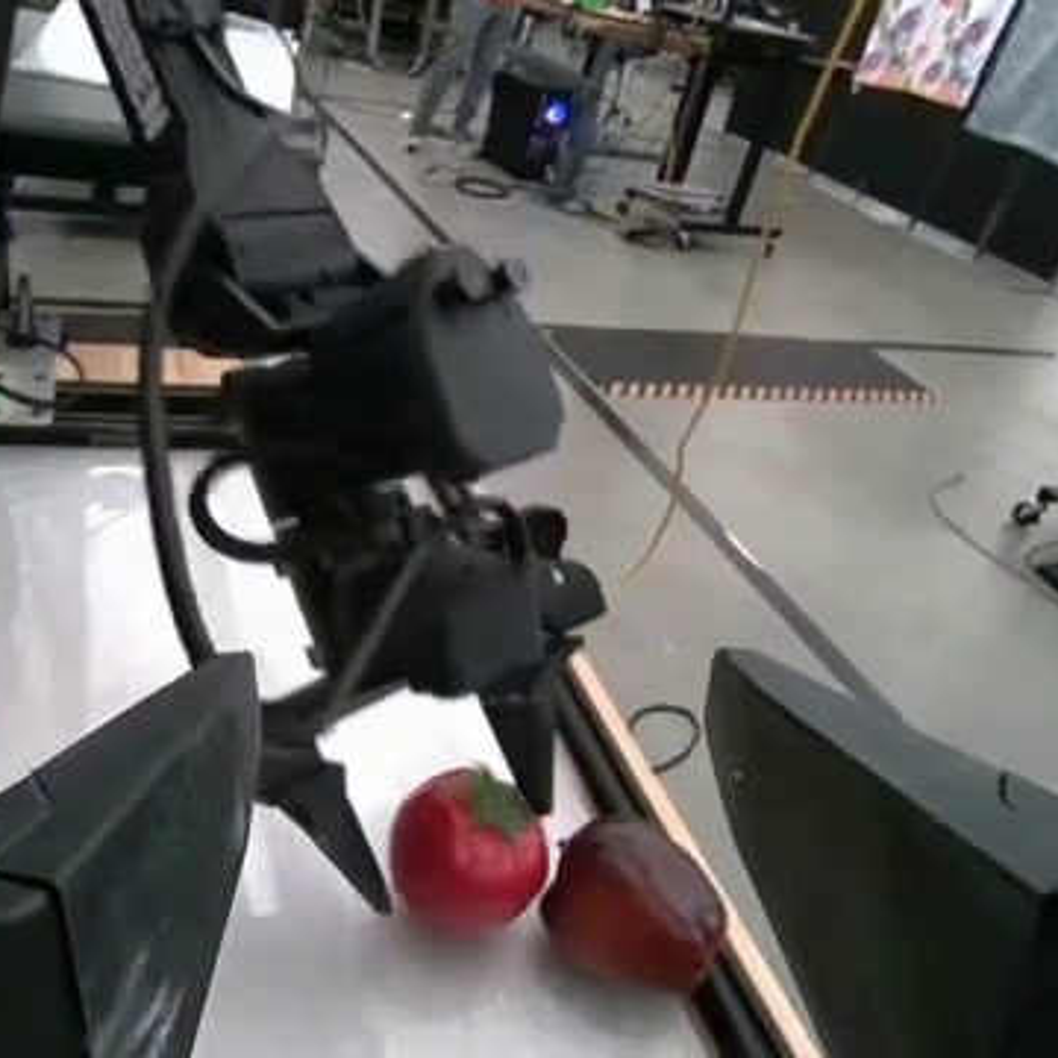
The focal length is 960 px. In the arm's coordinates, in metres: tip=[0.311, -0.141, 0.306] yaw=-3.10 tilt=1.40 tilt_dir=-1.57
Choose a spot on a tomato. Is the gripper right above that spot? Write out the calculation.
Tomato: at (468, 847)
Going straight down, the gripper lands: below the image
Error right in the image: about 0.068 m
Error up in the image: about 0.193 m
Image right, in the arm's axes = (cos(yaw), sin(yaw)) = (cos(-3.10), sin(-3.10)) = (-0.999, -0.042)
Image up, in the arm's axes = (-sin(yaw), cos(yaw)) = (0.042, -0.999)
Move = error right * image right + error up * image up = 0.068 * (-0.999, -0.042) + 0.193 * (0.042, -0.999) = (-0.060, -0.196) m
New position = tip + move = (0.311, -0.141) + (-0.060, -0.196) = (0.251, -0.337) m
Length of the move = sqrt((-0.060)^2 + (-0.196)^2) = 0.205 m
Lined up (within 0.02 m)? 0.205 >= 0.02, so no
